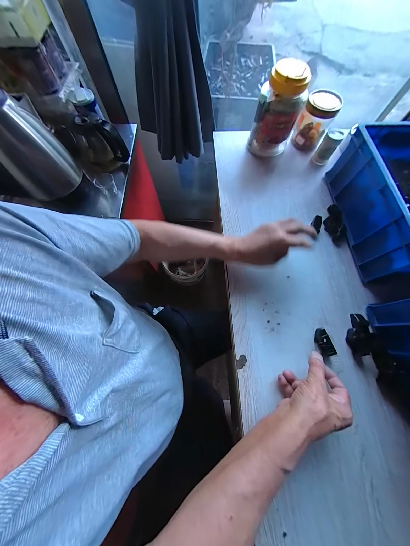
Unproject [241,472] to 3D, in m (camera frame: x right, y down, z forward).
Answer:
(0.045, 0.247, 0.215)

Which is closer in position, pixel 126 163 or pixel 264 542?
pixel 264 542

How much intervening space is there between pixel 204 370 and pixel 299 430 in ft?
2.743

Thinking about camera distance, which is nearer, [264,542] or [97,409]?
[97,409]

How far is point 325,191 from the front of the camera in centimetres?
47.8

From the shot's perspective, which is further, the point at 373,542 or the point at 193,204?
the point at 193,204

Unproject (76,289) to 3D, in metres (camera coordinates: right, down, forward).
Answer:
(-0.180, 0.022, 0.242)

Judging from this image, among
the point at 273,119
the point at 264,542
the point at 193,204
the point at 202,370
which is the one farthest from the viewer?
the point at 193,204

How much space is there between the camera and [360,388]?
325mm

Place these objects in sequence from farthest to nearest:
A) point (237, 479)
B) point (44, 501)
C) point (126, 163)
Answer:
point (126, 163), point (237, 479), point (44, 501)

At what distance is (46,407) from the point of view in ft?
0.495

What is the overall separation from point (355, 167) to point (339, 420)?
50.0cm

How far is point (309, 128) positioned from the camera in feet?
1.709

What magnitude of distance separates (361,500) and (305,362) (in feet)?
0.664

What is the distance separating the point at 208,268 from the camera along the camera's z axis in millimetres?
1431

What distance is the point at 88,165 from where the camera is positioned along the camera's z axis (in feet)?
1.810

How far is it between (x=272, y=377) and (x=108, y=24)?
109.7 centimetres

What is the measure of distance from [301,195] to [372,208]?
0.165 metres

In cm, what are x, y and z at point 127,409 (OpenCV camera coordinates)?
(-10.9, 19.2, 24.5)

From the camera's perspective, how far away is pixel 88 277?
0.856ft

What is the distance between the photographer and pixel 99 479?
186 millimetres

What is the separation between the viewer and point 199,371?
983 mm

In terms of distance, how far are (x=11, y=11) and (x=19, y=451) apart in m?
0.707
